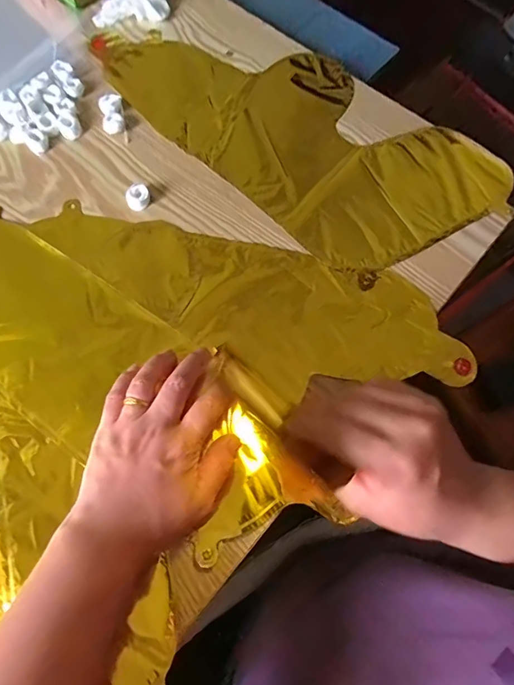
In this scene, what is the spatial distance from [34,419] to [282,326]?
20.9 centimetres

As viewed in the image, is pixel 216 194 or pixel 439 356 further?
pixel 216 194

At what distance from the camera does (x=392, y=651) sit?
0.247 metres

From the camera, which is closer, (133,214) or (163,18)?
(133,214)

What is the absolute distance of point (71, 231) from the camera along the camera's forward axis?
377 millimetres

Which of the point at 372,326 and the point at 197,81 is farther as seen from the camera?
the point at 197,81

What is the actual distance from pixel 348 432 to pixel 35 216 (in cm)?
33.2

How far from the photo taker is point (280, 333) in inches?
14.05

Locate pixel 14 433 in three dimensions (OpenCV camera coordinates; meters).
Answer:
(-0.183, 0.069, 0.307)

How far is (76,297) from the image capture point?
35.1 centimetres

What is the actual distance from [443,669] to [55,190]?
45.4 cm

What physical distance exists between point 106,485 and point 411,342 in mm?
258

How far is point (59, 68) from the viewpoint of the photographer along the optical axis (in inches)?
17.21

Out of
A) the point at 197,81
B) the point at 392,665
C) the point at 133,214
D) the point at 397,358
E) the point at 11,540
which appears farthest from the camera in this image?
the point at 197,81

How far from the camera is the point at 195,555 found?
283 mm

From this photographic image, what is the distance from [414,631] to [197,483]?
15.7 centimetres

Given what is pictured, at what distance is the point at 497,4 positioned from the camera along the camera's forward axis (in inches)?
75.57

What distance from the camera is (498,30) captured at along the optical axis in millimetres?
1636

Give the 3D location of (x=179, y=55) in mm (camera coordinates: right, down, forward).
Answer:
(-83, -305, 468)

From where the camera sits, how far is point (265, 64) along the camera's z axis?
1.528ft

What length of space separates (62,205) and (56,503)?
0.262 metres

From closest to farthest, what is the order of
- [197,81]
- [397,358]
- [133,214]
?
[397,358], [133,214], [197,81]

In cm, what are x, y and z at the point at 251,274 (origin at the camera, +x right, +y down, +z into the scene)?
(-0.5, -5.8, 37.3)
